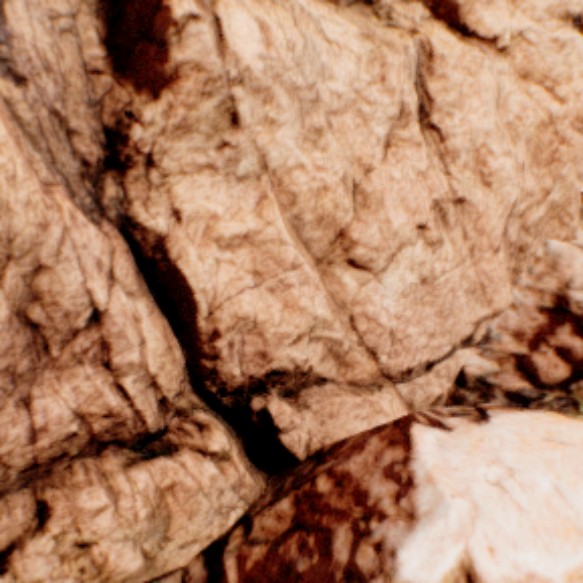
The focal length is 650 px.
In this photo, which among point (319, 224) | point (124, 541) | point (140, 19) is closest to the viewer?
point (124, 541)

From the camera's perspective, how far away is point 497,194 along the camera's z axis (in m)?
8.12

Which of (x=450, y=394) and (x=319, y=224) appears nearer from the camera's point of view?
(x=319, y=224)

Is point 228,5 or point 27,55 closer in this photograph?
point 27,55

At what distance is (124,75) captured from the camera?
22.3 ft

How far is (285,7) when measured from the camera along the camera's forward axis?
283 inches

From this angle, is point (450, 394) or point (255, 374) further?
point (450, 394)

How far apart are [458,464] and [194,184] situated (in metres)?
3.86

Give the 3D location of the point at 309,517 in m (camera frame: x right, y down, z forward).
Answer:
(0.18, 2.21, 5.99)

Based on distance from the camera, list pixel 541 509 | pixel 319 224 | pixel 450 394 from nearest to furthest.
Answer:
pixel 541 509
pixel 319 224
pixel 450 394

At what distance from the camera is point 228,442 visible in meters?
6.98

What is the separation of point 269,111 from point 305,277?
173 cm

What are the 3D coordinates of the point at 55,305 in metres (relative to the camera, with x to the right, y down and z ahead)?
(-2.18, 0.18, 6.08)

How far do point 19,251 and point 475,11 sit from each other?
5804mm

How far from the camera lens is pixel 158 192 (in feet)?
22.5

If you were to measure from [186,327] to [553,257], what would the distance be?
4968 millimetres

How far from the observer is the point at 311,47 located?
7.22m

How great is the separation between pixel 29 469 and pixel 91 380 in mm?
1082

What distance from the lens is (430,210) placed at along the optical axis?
25.3 feet

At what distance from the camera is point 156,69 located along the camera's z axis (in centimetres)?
662

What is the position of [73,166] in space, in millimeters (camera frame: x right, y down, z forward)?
(-2114, -1157, 6610)

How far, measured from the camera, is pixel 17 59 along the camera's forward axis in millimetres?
6185

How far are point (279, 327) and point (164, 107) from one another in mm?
2454
